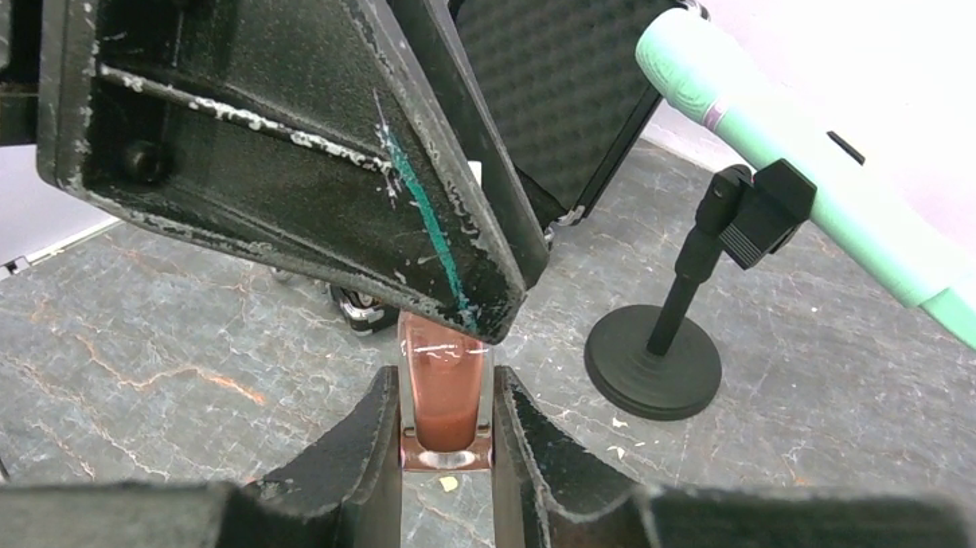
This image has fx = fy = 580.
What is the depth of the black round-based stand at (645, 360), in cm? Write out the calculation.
Real size ≈ 10.7 cm
Endpoints: (588, 336), (717, 391)
Size in the image = √((717 − 588)² + (391 − 336)²) = 140 px
Depth = focal length × real size ÷ size in the image = 580 × 10.7 ÷ 140 = 44.3 cm
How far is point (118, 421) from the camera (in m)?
0.446
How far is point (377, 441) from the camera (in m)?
0.096
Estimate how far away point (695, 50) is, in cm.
31.0
